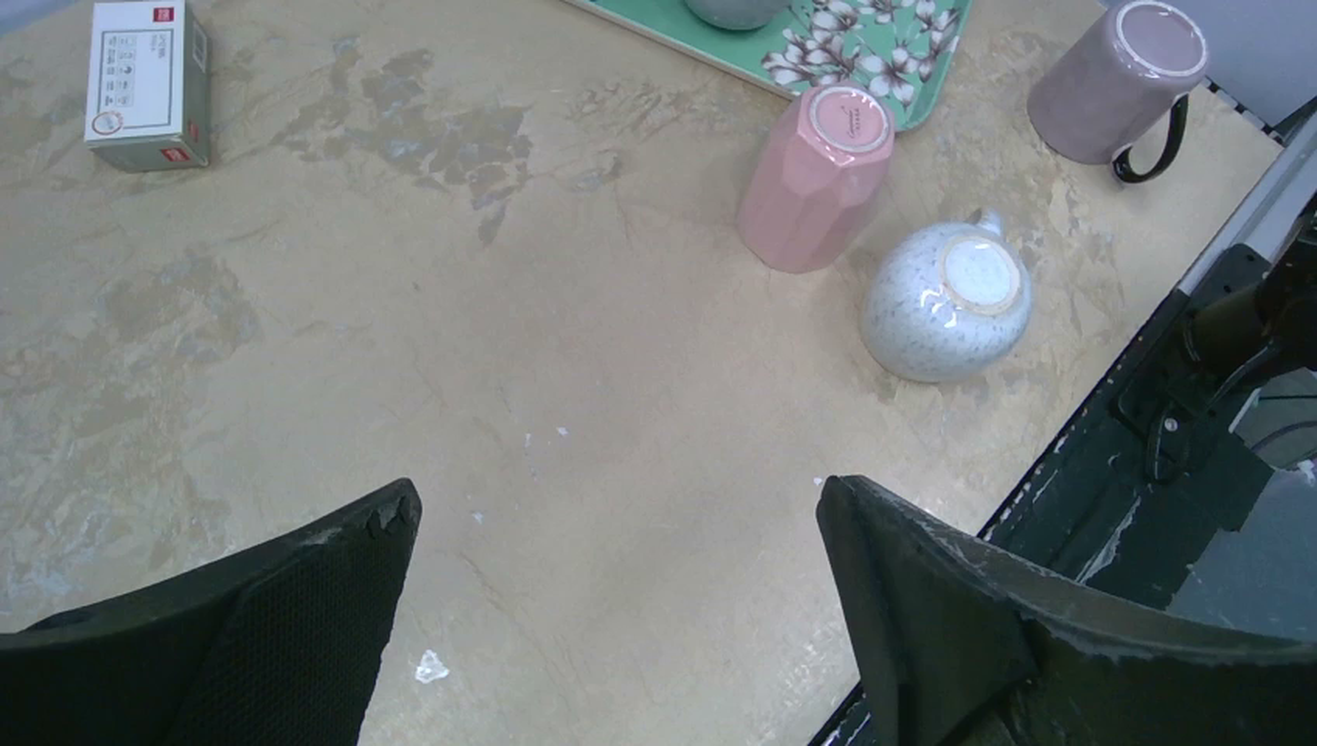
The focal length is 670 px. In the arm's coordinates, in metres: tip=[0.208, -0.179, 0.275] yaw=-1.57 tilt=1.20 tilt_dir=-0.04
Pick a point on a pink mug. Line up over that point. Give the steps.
Pink mug: at (825, 159)
Spot straight below the gripper: (607, 582)
Gap right in the image ≈ 0.112 m
Gap up in the image ≈ 0.222 m
Image right, in the arm's axes = (cos(yaw), sin(yaw)) = (cos(-1.57), sin(-1.57)) = (0.001, -1.000)
Image up, in the arm's axes = (-sin(yaw), cos(yaw)) = (1.000, 0.001)
Move = gap right * image right + gap up * image up = 0.112 * (0.001, -1.000) + 0.222 * (1.000, 0.001) = (0.222, -0.112) m
New position = tip + move = (0.208, -0.179) + (0.222, -0.112) = (0.430, -0.291) m
Distance to move = sqrt(0.222^2 + (-0.112)^2) = 0.249 m
Lined up before moving (within 0.02 m)? 0.249 >= 0.02, so no
